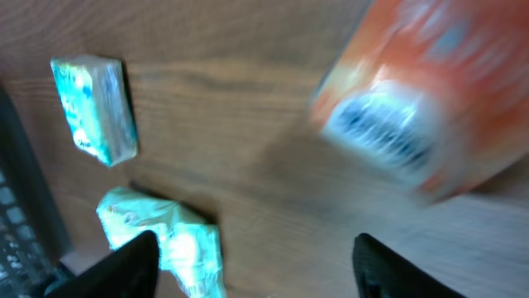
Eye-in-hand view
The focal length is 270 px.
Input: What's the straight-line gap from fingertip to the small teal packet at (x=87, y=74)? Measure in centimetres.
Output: The small teal packet at (x=87, y=74) is 15.8cm away.
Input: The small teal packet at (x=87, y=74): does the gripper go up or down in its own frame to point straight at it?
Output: Shift up.
